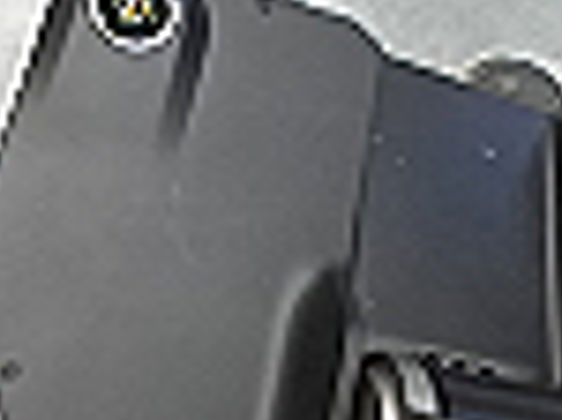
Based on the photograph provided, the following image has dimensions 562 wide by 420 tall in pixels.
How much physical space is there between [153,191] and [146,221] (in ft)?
0.063

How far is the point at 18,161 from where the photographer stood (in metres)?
0.410

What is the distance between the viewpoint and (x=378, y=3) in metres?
0.836

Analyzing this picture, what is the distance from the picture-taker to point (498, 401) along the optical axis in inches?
14.75

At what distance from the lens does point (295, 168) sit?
449 millimetres

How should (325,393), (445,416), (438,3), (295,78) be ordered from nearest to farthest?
(445,416)
(325,393)
(295,78)
(438,3)

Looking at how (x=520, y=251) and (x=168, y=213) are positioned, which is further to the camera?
(x=520, y=251)

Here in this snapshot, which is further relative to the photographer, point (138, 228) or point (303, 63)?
point (303, 63)

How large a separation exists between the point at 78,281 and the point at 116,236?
0.108ft

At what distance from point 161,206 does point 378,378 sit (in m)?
0.166

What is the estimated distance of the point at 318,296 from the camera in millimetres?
421

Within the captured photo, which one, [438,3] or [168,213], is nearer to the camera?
[168,213]

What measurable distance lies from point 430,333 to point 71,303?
0.241m

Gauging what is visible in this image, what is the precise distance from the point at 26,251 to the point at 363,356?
0.653 feet

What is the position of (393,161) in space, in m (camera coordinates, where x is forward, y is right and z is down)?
(0.515, 0.086, -0.037)

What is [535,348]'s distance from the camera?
50.2 cm

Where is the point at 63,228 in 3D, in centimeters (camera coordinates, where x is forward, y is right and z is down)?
(40.6, -12.3, 1.1)

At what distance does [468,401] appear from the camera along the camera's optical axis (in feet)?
1.170

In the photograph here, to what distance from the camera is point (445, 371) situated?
1.226 feet

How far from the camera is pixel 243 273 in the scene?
42.1cm

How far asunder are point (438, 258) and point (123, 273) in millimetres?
228

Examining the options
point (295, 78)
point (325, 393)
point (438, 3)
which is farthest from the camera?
point (438, 3)

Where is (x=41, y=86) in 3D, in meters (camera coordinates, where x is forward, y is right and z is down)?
(0.422, -0.141, -0.073)
